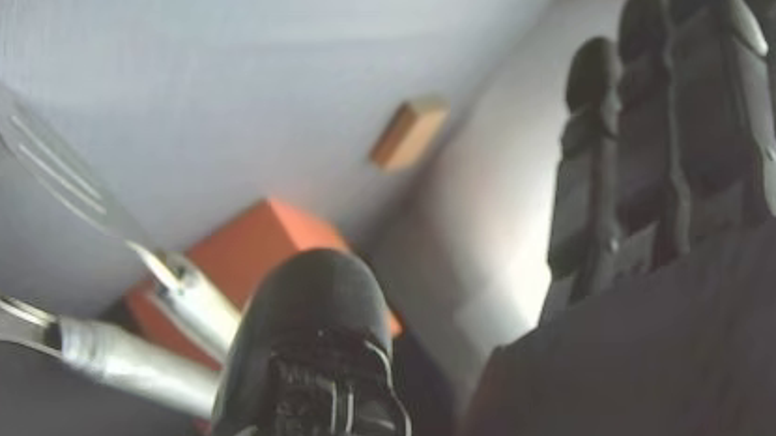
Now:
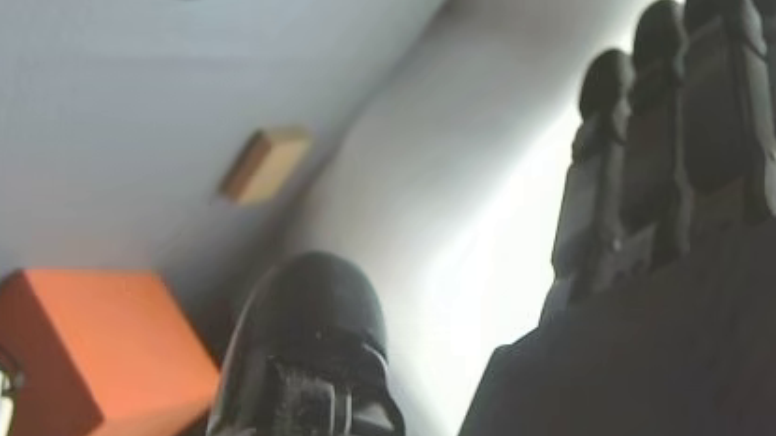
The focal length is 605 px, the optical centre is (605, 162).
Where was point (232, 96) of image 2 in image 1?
[386, 72]
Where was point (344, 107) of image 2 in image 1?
[478, 76]
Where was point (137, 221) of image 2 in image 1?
[302, 189]
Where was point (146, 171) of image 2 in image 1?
[312, 144]
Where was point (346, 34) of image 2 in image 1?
[486, 7]
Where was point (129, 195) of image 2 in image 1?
[297, 166]
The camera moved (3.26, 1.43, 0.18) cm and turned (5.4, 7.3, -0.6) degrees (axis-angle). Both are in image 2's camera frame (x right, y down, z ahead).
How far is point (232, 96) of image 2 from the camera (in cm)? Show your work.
In image 1: (386, 72)
Lens distortion: small
Without the rotation = (386, 72) rotated by (-5.4, -7.3, 0.6) degrees = (298, 123)
Parallax in x = 298 − 232 = 66 px
Pixels from centre = 298 − 605 = -307 px
Depth = (focal length × move right − pixels from centre × move ahead) ÷ parallax = (605 × 3.26 − (-307) × 0.18) ÷ 66 = (1972.3 − (-55.26)) ÷ 66 = 2027.56 ÷ 66 = 30.7 cm
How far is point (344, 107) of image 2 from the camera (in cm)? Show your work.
In image 1: (478, 76)
Lens distortion: small
Without the rotation = (478, 76) rotated by (-5.4, -7.3, 0.6) degrees = (397, 130)
Parallax in x = 397 − 344 = 53 px
Pixels from centre = 397 − 605 = -208 px
Depth = (focal length × move right − pixels from centre × move ahead) ÷ parallax = (605 × 3.26 − (-208) × 0.18) ÷ 53 = (1972.3 − (-37.44)) ÷ 53 = 2009.74 ÷ 53 = 37.9 cm
